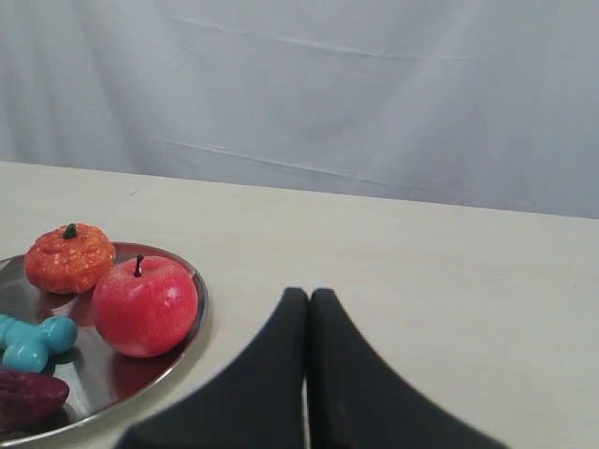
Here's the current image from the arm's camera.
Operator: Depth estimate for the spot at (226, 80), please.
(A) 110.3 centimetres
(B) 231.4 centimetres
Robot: (A) 110.3 centimetres
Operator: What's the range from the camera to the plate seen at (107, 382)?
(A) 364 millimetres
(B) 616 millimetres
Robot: (A) 364 millimetres
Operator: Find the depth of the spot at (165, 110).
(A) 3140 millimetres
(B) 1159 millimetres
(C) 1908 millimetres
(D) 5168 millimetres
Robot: (B) 1159 millimetres
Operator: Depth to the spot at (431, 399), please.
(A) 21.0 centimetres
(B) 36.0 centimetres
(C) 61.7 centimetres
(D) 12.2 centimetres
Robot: (B) 36.0 centimetres
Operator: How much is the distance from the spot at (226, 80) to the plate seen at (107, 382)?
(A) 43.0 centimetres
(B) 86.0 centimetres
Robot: (B) 86.0 centimetres
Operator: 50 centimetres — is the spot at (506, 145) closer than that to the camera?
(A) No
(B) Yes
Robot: (A) No
